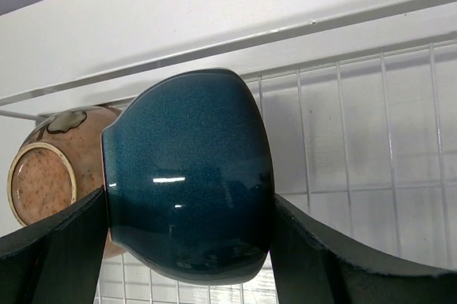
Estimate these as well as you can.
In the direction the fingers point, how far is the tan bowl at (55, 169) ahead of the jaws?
4.7 cm

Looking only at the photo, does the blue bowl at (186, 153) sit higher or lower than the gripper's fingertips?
Higher

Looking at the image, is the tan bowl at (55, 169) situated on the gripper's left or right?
Left

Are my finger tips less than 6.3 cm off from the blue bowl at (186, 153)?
Yep

